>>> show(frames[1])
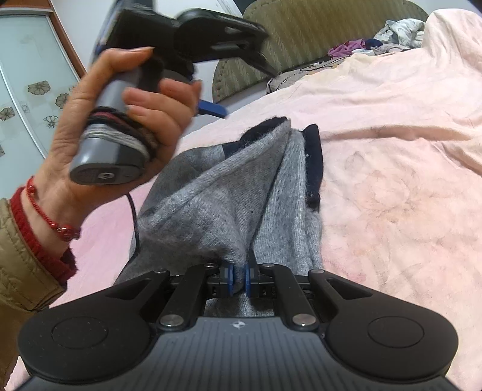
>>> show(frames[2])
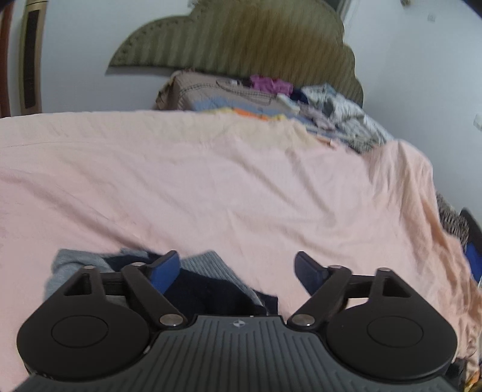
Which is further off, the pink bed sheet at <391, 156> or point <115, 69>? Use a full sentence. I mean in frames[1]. Depth comparison of the pink bed sheet at <391, 156> and point <115, 69>: the farther is the pink bed sheet at <391, 156>.
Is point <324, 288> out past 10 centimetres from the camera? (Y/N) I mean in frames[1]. N
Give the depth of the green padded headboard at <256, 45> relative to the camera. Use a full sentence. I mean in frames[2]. The distance from the camera to the green padded headboard at <256, 45> comes out to 110.6 centimetres.
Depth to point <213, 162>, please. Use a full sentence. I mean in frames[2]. The z-distance from the camera to point <213, 162> is 39.6 centimetres.
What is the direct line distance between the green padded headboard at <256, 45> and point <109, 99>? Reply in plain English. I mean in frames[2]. Straight-line distance, the green padded headboard at <256, 45> to point <109, 99>: 92.2 centimetres.
